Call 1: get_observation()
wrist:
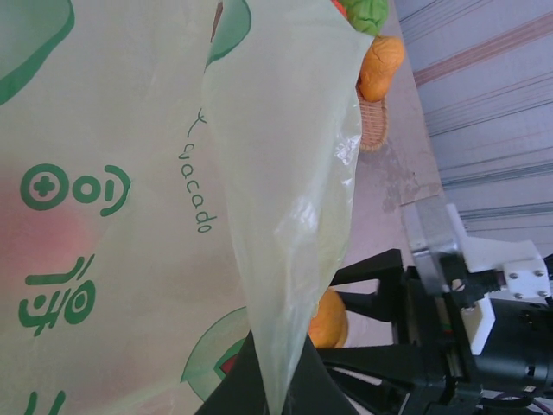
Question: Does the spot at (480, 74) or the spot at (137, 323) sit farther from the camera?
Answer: the spot at (480, 74)

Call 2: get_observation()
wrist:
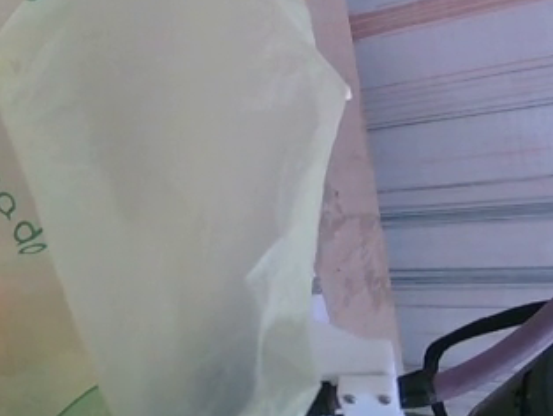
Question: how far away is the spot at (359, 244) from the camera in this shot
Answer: approximately 708 mm

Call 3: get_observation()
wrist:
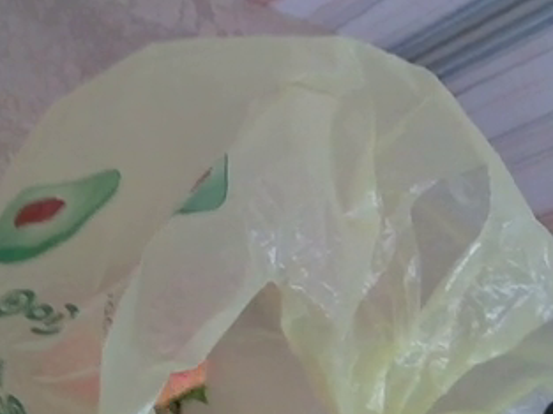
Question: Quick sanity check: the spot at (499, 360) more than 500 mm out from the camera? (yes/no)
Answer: no

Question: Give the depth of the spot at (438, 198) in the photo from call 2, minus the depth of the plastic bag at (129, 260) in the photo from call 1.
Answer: 533 mm

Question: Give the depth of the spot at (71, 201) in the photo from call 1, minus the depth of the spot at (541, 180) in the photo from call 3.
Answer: -585 mm

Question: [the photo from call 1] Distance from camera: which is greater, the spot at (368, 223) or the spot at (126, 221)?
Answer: the spot at (368, 223)

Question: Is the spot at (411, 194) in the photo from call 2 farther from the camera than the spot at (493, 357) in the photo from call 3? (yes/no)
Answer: yes

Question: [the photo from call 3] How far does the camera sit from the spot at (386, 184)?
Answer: approximately 267 mm

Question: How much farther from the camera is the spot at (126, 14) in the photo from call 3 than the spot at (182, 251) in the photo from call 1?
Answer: 263 mm

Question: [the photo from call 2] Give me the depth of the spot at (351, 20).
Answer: approximately 791 mm

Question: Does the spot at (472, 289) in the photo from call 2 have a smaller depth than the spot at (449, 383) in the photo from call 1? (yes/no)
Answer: no

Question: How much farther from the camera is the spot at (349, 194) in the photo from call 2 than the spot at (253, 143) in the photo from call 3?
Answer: 476 mm

